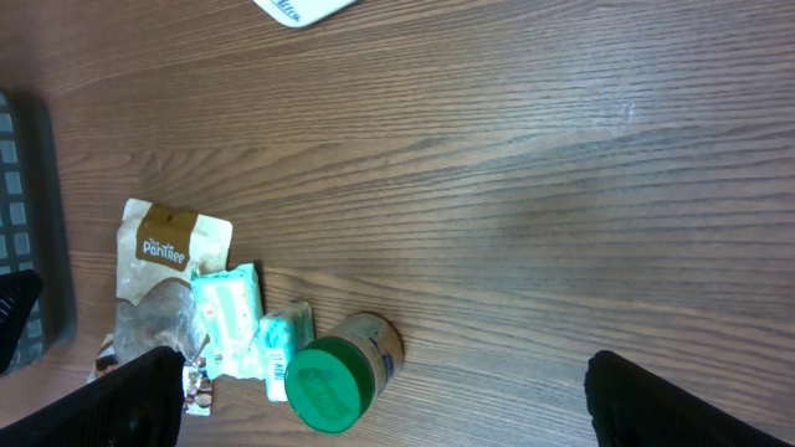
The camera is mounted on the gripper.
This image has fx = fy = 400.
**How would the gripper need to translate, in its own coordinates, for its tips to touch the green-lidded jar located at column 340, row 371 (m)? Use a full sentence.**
Getting the fingertips onto the green-lidded jar located at column 340, row 371 requires moving 0.038 m to the left, 0.144 m down and 0.143 m forward.

